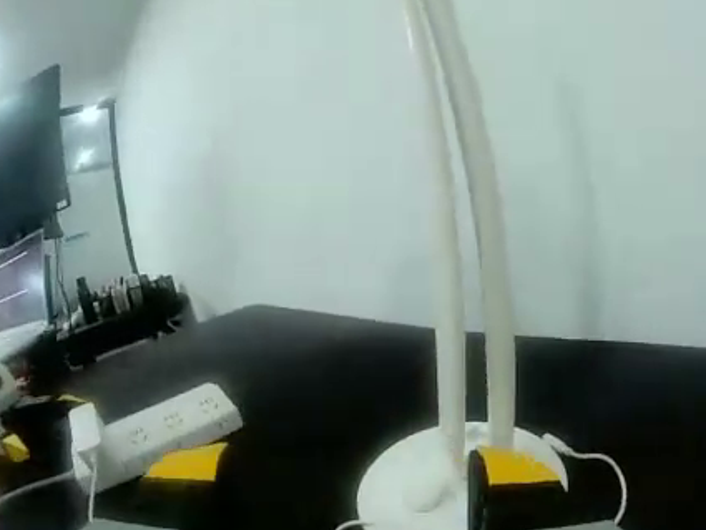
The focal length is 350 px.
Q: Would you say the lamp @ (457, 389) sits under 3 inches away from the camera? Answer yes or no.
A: no
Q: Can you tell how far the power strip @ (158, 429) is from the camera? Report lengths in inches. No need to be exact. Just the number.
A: 12
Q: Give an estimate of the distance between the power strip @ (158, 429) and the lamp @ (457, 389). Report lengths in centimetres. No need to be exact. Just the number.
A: 30
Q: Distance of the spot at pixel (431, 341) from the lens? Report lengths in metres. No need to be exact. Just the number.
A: 0.50
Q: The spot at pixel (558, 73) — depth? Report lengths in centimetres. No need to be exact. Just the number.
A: 33
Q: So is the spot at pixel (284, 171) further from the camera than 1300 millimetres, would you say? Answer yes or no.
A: no
